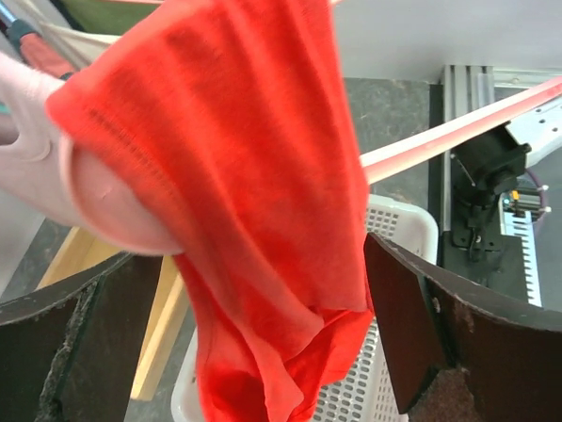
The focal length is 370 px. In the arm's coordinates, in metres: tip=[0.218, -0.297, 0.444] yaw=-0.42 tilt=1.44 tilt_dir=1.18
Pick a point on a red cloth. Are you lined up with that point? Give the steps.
Red cloth: at (216, 108)
Going straight down, the gripper lands at: (261, 243)
Offset right in the image ≈ -0.001 m
Offset up in the image ≈ 0.009 m
Image right, in the arm's axes = (cos(yaw), sin(yaw)) = (cos(-0.42), sin(-0.42)) = (0.913, -0.408)
Image up, in the arm's axes = (-sin(yaw), cos(yaw)) = (0.408, 0.913)
Move = offset right × image right + offset up × image up = -0.001 × (0.913, -0.408) + 0.009 × (0.408, 0.913) = (0.003, 0.009) m
Goal = tip + move = (0.218, -0.297) + (0.003, 0.009) = (0.221, -0.288) m
Length of the move = √(0.003² + 0.009²) = 0.009 m
Lined up (within 0.02 m)? 0.009 < 0.02, so yes
